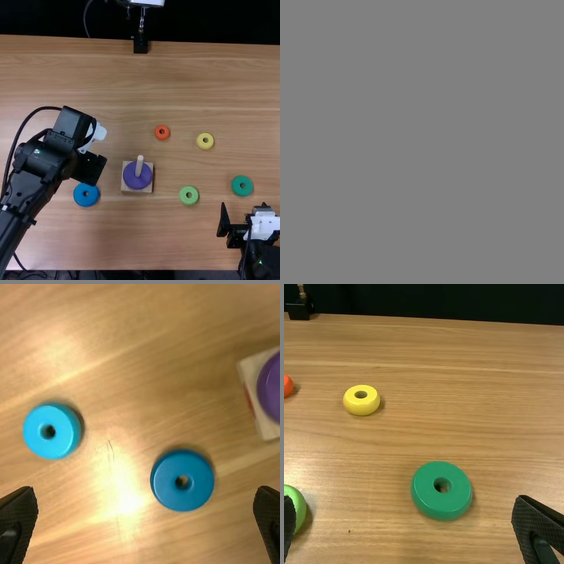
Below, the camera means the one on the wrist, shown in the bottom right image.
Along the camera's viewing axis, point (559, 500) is 24.0 centimetres out.
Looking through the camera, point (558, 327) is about 57.8 centimetres away.
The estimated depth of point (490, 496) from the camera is 23.3 centimetres.
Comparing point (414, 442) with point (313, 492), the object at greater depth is point (414, 442).
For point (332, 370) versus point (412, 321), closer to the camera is point (332, 370).
